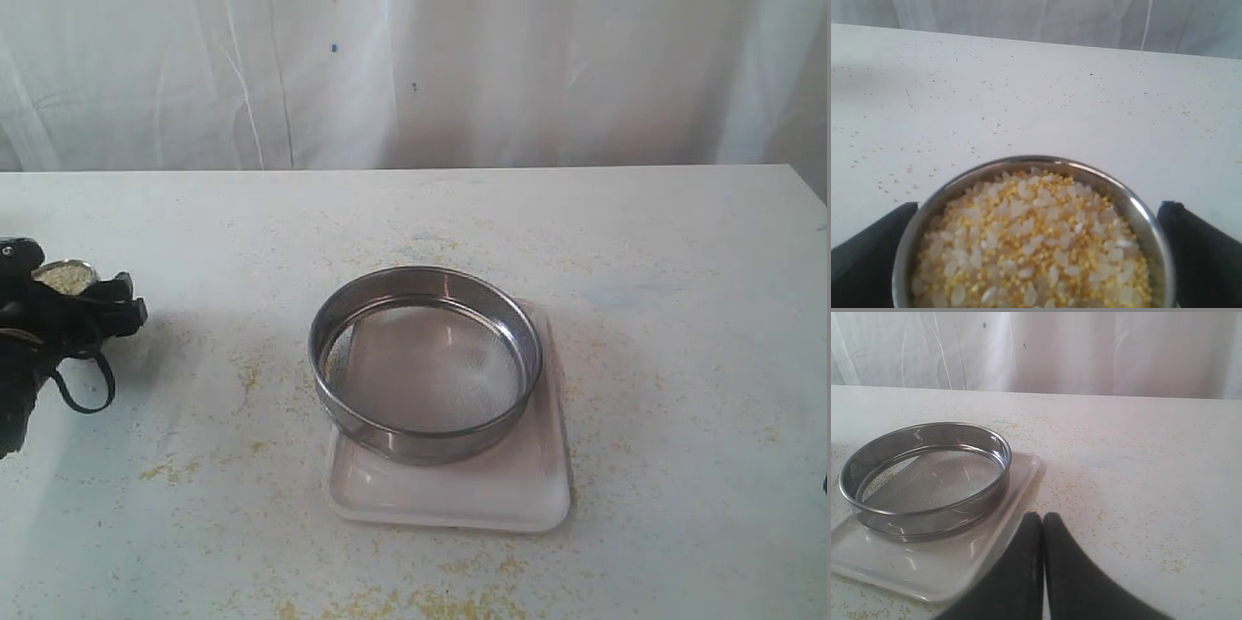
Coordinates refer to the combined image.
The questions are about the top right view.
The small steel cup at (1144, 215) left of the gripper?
no

